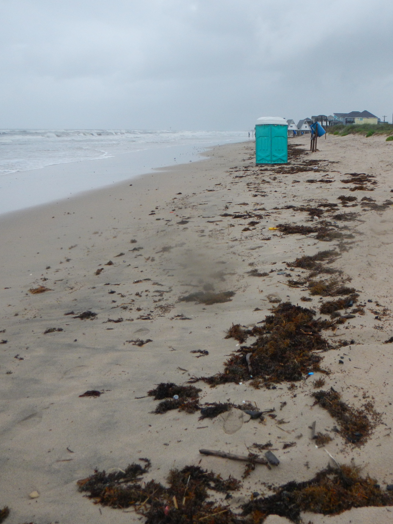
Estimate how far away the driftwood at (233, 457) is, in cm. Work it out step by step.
Opposite edges: (199, 450), (268, 462)
Physical size ≈ 34.9 cm
Size in the image = √((268 - 199)² + (462 - 450)²) = 70 px
Focal length ≈ 560 px
Distance = focal length × physical size / size in the image = 560 × 34.9 / 70 = 279.2 cm
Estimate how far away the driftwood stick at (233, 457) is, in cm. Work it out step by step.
Opposite edges: (198, 450), (268, 462)
Physical size ≈ 35.0 cm
Size in the image = √((268 - 198)² + (462 - 450)²) = 71 px
Distance = focal length × physical size / size in the image = 560 × 35.0 / 71 = 276.1 cm
